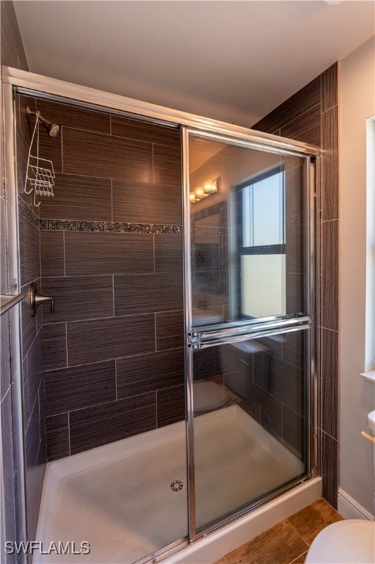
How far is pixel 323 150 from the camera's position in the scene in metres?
1.40

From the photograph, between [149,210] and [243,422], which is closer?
[243,422]

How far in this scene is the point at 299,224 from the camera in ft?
4.70

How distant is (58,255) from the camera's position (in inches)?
63.5

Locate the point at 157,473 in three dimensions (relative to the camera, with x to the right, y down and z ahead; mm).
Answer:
(-202, 1281, 1664)

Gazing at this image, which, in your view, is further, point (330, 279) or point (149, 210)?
point (149, 210)

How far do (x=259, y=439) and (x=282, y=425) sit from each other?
167mm

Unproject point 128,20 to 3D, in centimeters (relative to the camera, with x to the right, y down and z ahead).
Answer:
(-25, -110, 105)

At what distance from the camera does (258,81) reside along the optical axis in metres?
1.43

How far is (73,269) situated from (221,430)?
4.34 ft

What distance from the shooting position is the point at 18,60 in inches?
42.3

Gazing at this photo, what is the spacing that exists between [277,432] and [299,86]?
206 cm

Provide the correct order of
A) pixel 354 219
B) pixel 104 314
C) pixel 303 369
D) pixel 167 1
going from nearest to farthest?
1. pixel 167 1
2. pixel 354 219
3. pixel 303 369
4. pixel 104 314

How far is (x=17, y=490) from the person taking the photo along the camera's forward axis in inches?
35.3

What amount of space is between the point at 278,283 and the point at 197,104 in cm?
127

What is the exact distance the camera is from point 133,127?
178 cm

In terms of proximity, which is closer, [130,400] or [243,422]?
[243,422]

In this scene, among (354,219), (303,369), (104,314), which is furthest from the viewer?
(104,314)

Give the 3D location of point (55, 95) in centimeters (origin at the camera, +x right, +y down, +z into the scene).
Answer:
(-47, -67, 89)

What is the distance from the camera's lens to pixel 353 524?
0.90 meters

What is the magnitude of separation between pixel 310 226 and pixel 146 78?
4.10ft

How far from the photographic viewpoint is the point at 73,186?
1.63 meters

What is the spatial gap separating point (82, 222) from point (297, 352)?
1.59 meters
